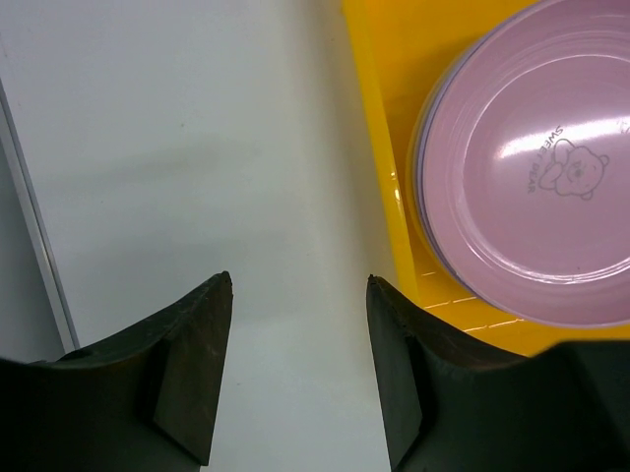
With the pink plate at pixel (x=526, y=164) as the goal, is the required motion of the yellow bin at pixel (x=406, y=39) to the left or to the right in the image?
Right.
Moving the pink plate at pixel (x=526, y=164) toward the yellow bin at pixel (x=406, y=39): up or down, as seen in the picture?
Up.
